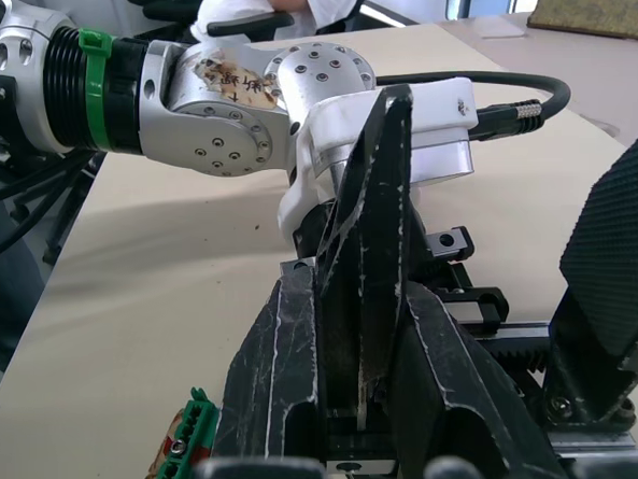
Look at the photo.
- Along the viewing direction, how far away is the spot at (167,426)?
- 16.9 cm
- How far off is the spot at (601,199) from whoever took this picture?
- 8.1 cm
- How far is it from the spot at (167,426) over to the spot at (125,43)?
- 16.9 cm
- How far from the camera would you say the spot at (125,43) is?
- 19.3 cm
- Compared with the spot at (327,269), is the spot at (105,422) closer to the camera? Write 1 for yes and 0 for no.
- 0
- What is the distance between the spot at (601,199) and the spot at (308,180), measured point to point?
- 10.3 cm
